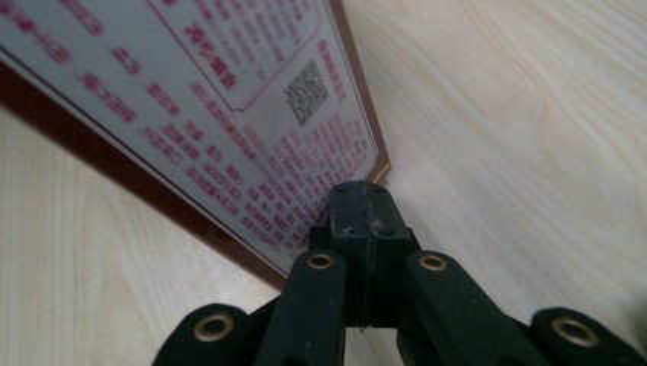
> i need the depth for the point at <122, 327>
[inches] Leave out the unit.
4.6
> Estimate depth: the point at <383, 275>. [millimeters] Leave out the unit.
73
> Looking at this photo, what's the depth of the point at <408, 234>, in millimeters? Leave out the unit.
72
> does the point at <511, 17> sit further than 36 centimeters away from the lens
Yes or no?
no
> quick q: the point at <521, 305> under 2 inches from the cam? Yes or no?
no
